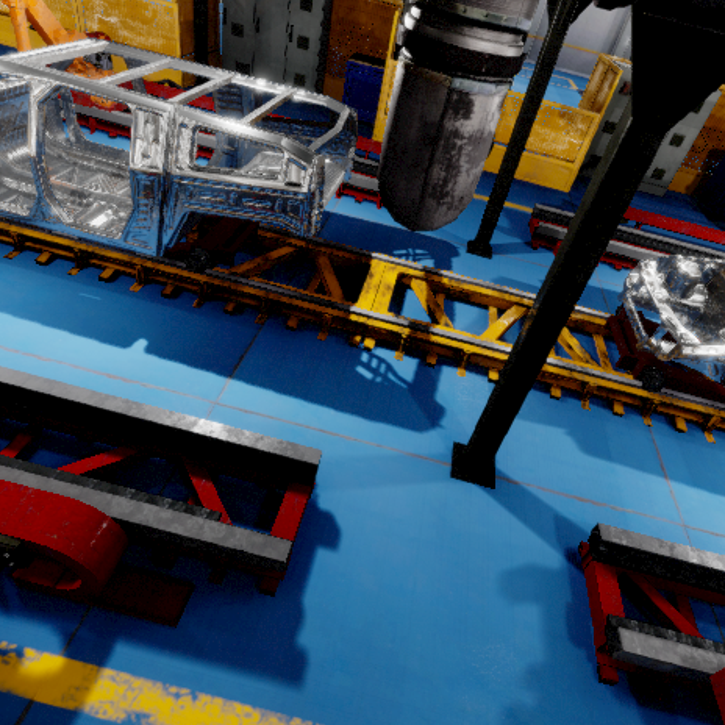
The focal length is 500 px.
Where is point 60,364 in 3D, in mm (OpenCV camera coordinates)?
(-2475, 5, 4270)

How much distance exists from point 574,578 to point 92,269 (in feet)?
17.2

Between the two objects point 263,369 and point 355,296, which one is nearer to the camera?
point 263,369

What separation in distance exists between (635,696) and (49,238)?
6.19 m

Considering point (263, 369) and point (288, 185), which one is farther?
point (263, 369)

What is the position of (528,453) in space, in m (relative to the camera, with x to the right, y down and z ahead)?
(1.48, 0.79, 4.38)

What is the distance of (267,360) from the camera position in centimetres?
471

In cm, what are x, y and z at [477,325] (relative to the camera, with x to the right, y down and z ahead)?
(134, -43, 569)

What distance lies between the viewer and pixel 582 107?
10109 millimetres

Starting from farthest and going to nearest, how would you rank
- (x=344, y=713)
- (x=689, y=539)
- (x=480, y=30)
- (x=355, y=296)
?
(x=355, y=296) → (x=689, y=539) → (x=344, y=713) → (x=480, y=30)

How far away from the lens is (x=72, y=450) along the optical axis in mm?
3715

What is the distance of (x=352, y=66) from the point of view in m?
9.56

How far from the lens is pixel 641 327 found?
4949mm

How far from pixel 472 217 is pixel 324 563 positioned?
6.15 metres

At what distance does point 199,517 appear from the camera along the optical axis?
308 cm

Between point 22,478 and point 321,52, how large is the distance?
1026cm

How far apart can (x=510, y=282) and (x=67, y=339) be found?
5072 millimetres

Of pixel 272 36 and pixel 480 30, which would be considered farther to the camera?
pixel 272 36

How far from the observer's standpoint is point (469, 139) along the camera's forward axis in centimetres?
201

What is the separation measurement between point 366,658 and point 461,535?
108 centimetres

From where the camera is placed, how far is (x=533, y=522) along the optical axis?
3878 millimetres

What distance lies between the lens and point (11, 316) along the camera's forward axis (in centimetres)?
458

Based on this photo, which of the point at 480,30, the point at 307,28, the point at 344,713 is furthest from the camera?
the point at 307,28
